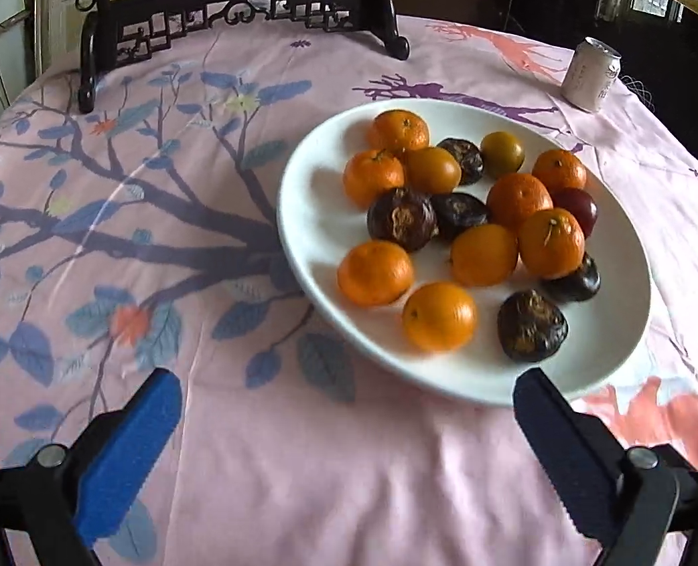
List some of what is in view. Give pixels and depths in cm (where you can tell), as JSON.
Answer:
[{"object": "white drink can", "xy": [592, 73], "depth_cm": 39.4}, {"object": "red plum", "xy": [579, 208]}, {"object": "dark carved stand", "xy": [238, 9], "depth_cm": 39.1}, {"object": "white plate", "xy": [309, 203], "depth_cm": 24.8}, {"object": "greenish fruit", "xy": [501, 154], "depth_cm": 28.5}]

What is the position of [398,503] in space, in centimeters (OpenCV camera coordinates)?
(2.2, 10.1, 16.8)

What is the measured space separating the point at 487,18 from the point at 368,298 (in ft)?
3.726

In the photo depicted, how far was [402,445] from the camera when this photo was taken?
185 millimetres

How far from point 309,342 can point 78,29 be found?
52.57 inches

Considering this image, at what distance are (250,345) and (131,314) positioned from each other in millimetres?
73

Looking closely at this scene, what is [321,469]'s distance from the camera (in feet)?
0.572

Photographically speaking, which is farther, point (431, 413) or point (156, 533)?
point (431, 413)

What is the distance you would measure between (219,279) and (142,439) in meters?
0.150

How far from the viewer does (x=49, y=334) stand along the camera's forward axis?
0.632 feet

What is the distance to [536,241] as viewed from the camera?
0.681ft

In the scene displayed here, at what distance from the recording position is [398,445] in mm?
185

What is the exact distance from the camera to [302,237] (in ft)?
0.731

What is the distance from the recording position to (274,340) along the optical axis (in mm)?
211

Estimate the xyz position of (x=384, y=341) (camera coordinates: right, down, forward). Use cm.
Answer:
(1.8, 2.9, 20.1)

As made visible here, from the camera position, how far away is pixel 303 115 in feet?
1.087

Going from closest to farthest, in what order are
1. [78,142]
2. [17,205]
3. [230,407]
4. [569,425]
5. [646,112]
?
1. [569,425]
2. [230,407]
3. [17,205]
4. [78,142]
5. [646,112]

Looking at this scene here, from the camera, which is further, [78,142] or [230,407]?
[78,142]
